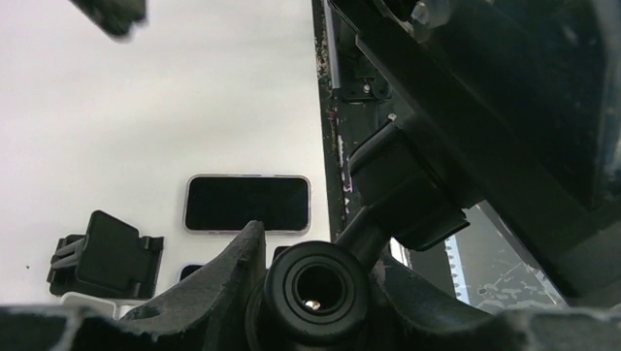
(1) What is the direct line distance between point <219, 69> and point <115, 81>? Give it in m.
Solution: 0.147 meters
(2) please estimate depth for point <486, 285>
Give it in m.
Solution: 0.471 meters
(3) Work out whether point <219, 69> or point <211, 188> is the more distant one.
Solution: Point <219, 69>
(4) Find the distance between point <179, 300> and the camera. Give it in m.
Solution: 0.081 meters
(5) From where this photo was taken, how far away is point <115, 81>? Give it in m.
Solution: 0.592 meters
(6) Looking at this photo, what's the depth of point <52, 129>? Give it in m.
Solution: 0.555 meters
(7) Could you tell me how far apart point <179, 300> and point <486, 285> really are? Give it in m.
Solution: 0.461 meters
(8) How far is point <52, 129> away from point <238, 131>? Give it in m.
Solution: 0.247 meters
